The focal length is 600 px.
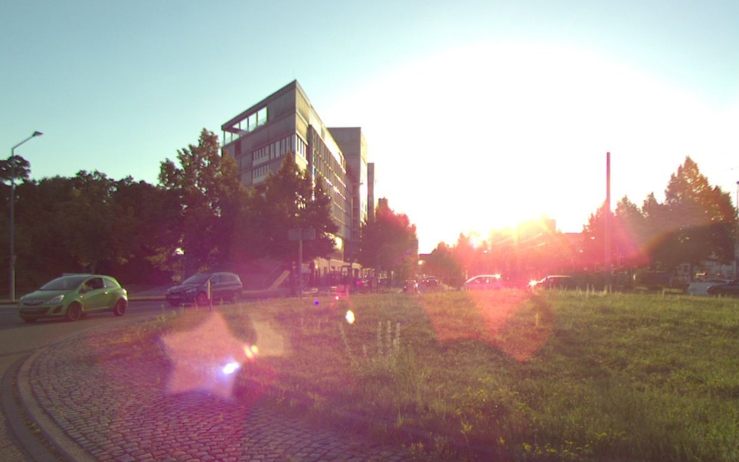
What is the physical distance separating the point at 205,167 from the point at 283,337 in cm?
3895

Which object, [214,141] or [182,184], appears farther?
[214,141]

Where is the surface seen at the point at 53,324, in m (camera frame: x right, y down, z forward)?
(-9.75, 2.80, 18.57)

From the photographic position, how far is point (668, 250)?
70.9 metres

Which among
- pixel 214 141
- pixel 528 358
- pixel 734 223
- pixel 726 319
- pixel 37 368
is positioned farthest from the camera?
pixel 734 223

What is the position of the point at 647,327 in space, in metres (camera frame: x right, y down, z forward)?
(5.45, 1.84, 11.67)

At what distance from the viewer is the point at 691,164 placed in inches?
2708

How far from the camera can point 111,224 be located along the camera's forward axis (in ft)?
141

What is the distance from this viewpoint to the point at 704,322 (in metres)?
11.9

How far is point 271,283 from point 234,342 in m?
67.2

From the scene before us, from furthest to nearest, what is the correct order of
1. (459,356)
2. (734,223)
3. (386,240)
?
(386,240)
(734,223)
(459,356)

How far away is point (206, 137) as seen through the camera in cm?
5102

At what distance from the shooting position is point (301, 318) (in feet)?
51.7

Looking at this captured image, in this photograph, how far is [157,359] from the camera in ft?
30.5

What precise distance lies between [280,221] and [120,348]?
137ft

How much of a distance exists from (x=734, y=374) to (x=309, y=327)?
829cm

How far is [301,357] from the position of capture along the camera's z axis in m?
8.40

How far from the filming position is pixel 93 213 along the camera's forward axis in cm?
4181

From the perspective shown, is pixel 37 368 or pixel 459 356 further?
pixel 37 368

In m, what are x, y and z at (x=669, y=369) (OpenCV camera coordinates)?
(3.52, 1.58, 6.94)

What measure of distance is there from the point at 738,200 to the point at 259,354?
60.4 m

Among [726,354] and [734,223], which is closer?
[726,354]

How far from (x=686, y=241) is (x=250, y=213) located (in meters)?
48.6
